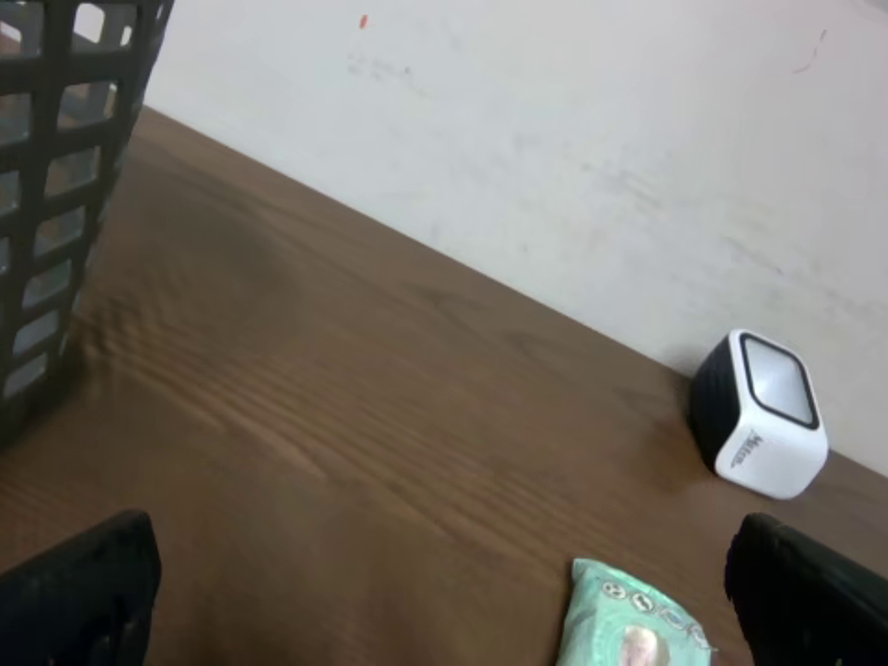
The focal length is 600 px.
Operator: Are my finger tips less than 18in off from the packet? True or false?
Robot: True
